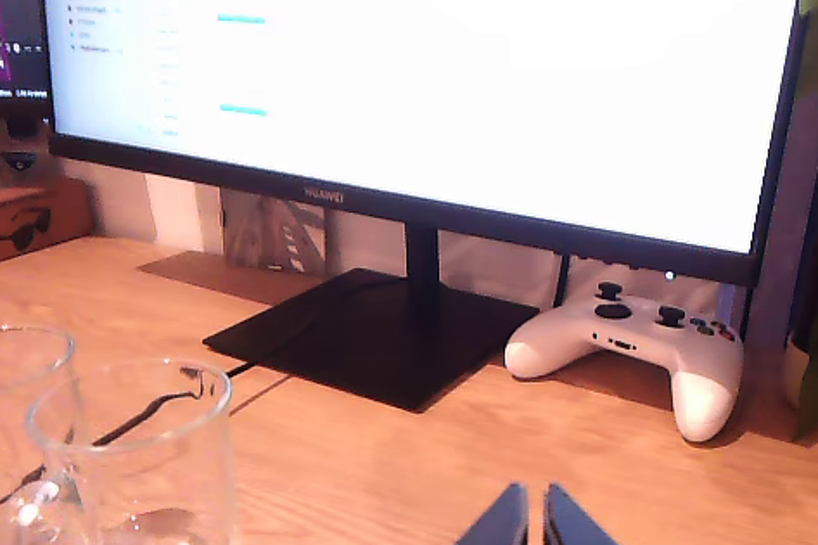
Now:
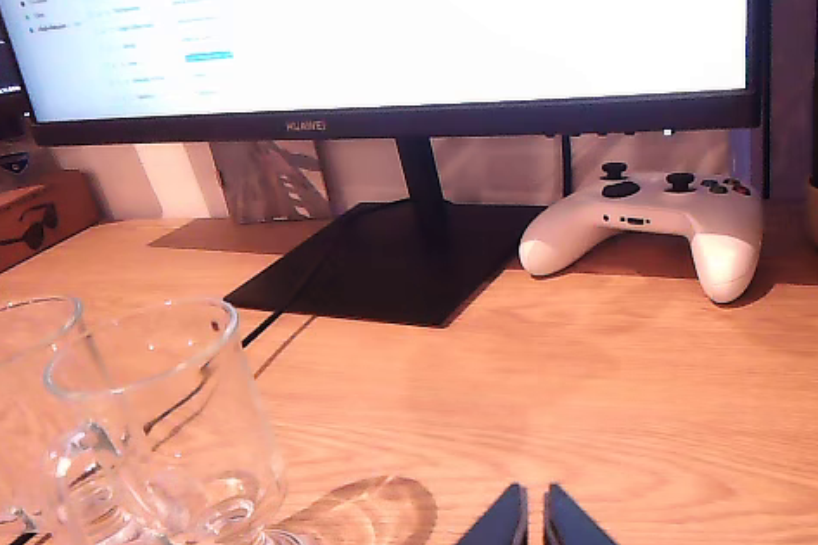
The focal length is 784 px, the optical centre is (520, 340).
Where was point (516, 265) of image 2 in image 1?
[499, 362]
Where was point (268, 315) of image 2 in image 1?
[241, 364]
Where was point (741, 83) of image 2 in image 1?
[746, 249]
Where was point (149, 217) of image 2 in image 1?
[142, 239]
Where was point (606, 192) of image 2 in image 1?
[599, 311]
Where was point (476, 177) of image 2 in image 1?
[473, 264]
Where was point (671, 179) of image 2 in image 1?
[663, 311]
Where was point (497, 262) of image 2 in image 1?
[481, 355]
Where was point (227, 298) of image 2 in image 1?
[206, 341]
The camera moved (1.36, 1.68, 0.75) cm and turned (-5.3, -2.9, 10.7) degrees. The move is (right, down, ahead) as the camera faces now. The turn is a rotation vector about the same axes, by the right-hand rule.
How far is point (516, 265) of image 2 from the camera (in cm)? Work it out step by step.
Same point in image 1: (499, 362)
Lens distortion: small
Corrected for the turn = (499, 362) rotated by (5.3, 2.9, -10.7) degrees = (536, 290)
Parallax in y = 290 - 265 = 25 px
Pixels from centre = 290 - 340 = -50 px
Depth = (focal length · move down - pixels from centre · move ahead) / parallax = (784 · 1.68 - (-50) · 0.75) / 25 = (1317.12 - (-37.5)) / 25 = 1354.62 / 25 = 54.2 cm
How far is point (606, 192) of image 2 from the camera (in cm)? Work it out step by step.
Same point in image 1: (599, 311)
Lens distortion: small
Corrected for the turn = (599, 311) rotated by (5.3, 2.9, -10.7) degrees = (626, 220)
Parallax in y = 220 - 192 = 28 px
Pixels from centre = 220 - 340 = -120 px
Depth = (focal length · move down - pixels from centre · move ahead) / parallax = (784 · 1.68 - (-120) · 0.75) / 28 = (1317.12 - (-90)) / 28 = 1407.12 / 28 = 50.3 cm
